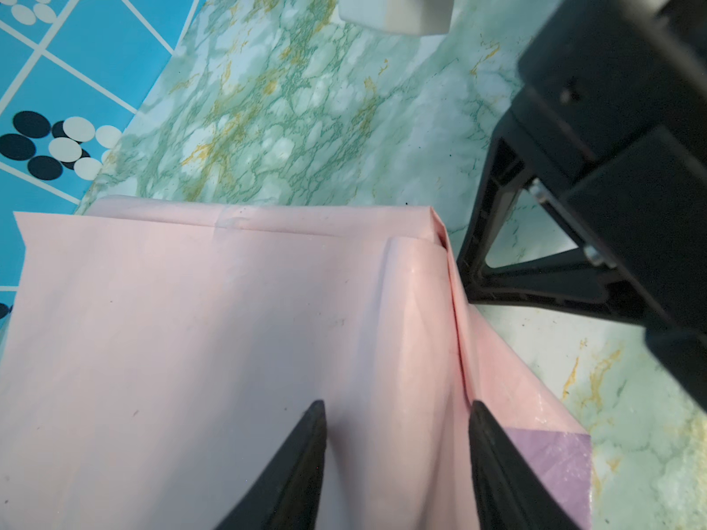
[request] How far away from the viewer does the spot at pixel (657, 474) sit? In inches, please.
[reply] 4.3 in
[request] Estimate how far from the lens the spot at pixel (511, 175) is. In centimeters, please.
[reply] 7.6 cm
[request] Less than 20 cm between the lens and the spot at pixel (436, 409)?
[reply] yep
